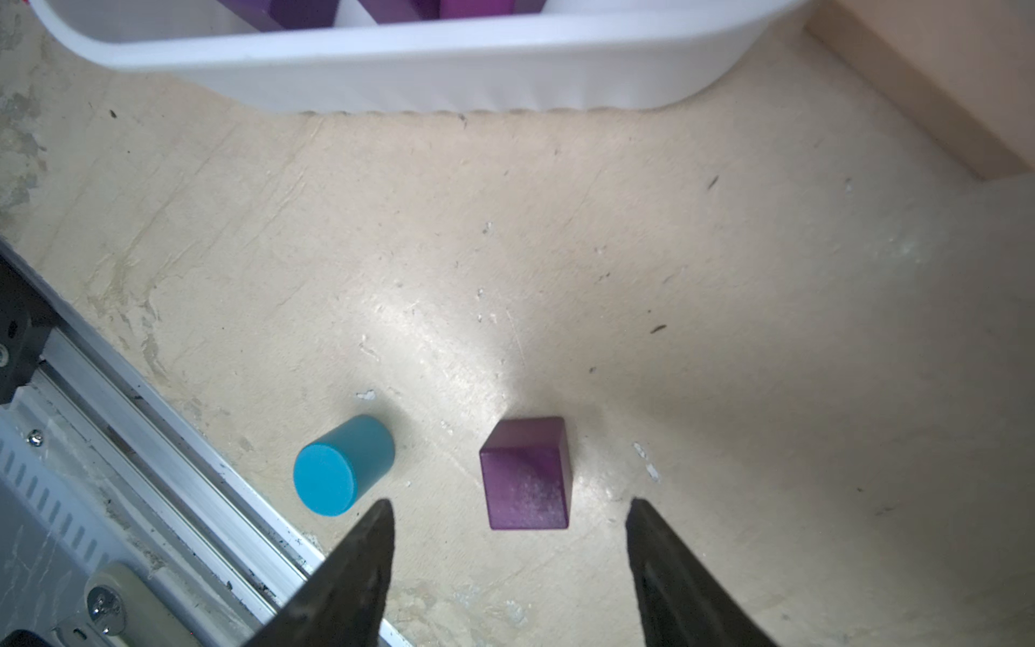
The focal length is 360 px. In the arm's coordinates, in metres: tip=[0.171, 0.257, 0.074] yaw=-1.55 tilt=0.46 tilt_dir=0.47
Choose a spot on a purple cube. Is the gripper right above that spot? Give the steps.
Purple cube: pixel (526, 463)
Where the gripper would land: (534, 467)
Gap right in the image ≈ -0.003 m
Gap up in the image ≈ 0.001 m
Image right, in the arm's axes = (cos(yaw), sin(yaw)) = (cos(-1.55), sin(-1.55)) = (0.021, -1.000)
Image up, in the arm's axes = (-sin(yaw), cos(yaw)) = (1.000, 0.021)
Move = gap right × image right + gap up × image up = -0.003 × (0.021, -1.000) + 0.001 × (1.000, 0.021) = (0.001, 0.003) m
Goal = tip + move = (0.171, 0.257) + (0.001, 0.003) = (0.172, 0.260) m
Length of the move = √(0.001² + 0.003²) = 0.003 m
Lined up (within 0.02 m)? 0.003 < 0.02, so yes
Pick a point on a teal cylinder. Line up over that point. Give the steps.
Teal cylinder: pixel (339, 463)
Where the gripper would land: (534, 467)
Gap right in the image ≈ -0.079 m
Gap up in the image ≈ -0.006 m
Image right, in the arm's axes = (cos(yaw), sin(yaw)) = (cos(-1.55), sin(-1.55)) = (0.021, -1.000)
Image up, in the arm's axes = (-sin(yaw), cos(yaw)) = (1.000, 0.021)
Move = gap right × image right + gap up × image up = -0.079 × (0.021, -1.000) + (-0.006) × (1.000, 0.021) = (-0.008, 0.079) m
Goal = tip + move = (0.171, 0.257) + (-0.008, 0.079) = (0.163, 0.336) m
Length of the move = √((-0.008)² + 0.079²) = 0.079 m
Lined up to begin with (within 0.02 m)? 0.079 ≥ 0.02, so no
